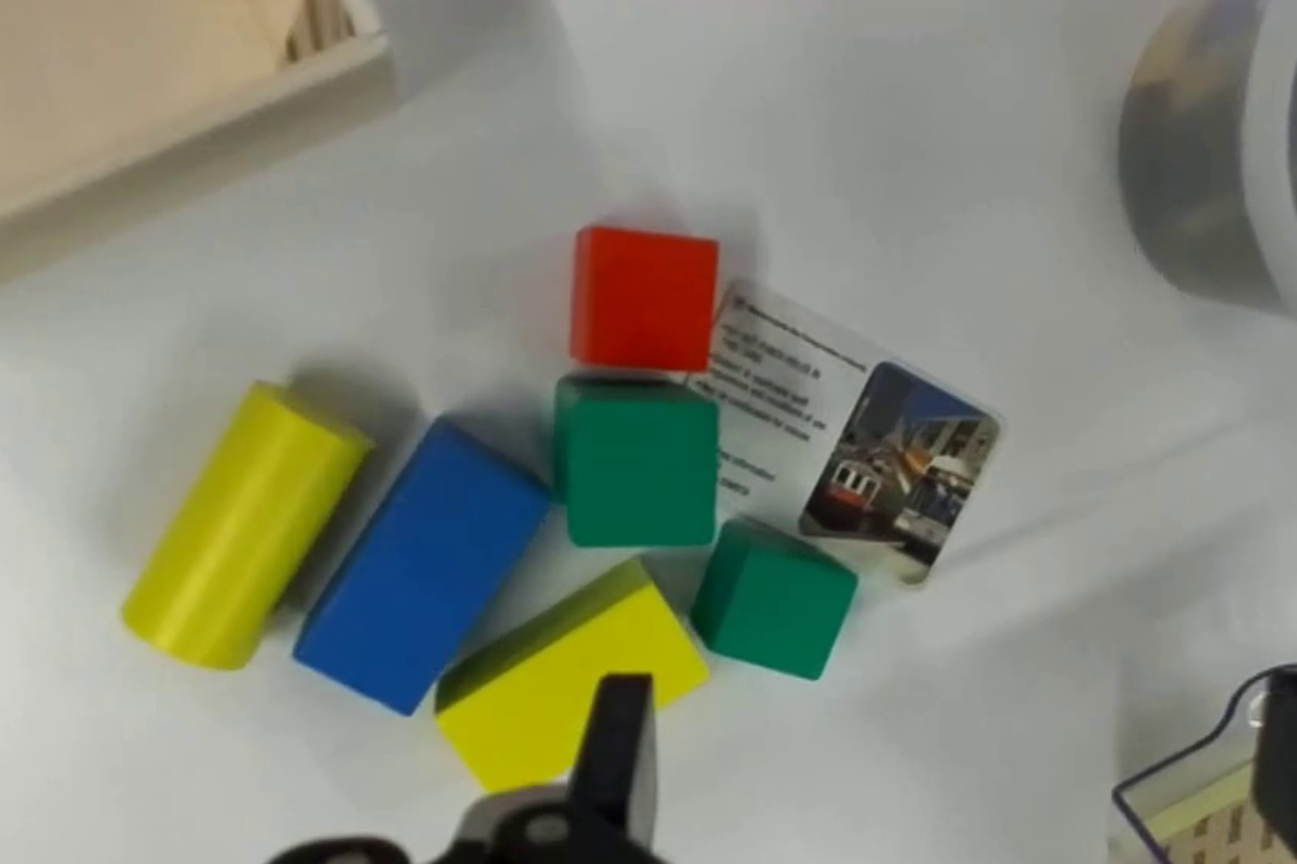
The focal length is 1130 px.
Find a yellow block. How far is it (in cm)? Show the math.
Location: (517, 693)
Endpoints: (459, 753), (672, 612)
Apparent size = sqrt((672 - 459)^2 + (753 - 612)^2) = 255 px
Real size ≈ 5.9 cm
Distance = focal length * real size / apparent size = 1130 * 5.9 / 255 = 26.1 cm
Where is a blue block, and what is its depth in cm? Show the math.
Location: (449, 535)
Endpoints: (349, 687), (498, 455)
Apparent size = sqrt((498 - 349)^2 + (687 - 455)^2) = 276 px
Real size ≈ 6.1 cm
Distance = focal length * real size / apparent size = 1130 * 6.1 / 276 = 25.0 cm
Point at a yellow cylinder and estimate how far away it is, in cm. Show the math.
Location: (283, 461)
Endpoints: (173, 655), (312, 414)
Apparent size = sqrt((312 - 173)^2 + (655 - 414)^2) = 278 px
Real size ≈ 6.0 cm
Distance = focal length * real size / apparent size = 1130 * 6.0 / 278 = 24.4 cm
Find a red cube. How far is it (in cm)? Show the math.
Location: (648, 275)
Endpoints: (573, 295), (715, 303)
Apparent size = sqrt((715 - 573)^2 + (303 - 295)^2) = 142 px
Real size ≈ 3.1 cm
Distance = focal length * real size / apparent size = 1130 * 3.1 / 142 = 24.7 cm
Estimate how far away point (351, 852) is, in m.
0.108
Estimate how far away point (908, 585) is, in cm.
31.2
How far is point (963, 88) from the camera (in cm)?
28.1
